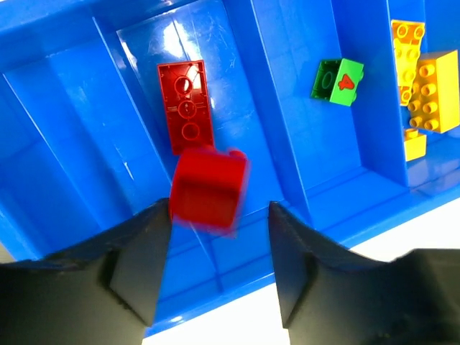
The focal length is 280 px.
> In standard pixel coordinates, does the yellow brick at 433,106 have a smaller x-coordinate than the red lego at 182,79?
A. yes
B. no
B.
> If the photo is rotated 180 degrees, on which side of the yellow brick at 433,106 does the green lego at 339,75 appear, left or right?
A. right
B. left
A.
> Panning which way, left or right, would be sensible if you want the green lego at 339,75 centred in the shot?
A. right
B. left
A.
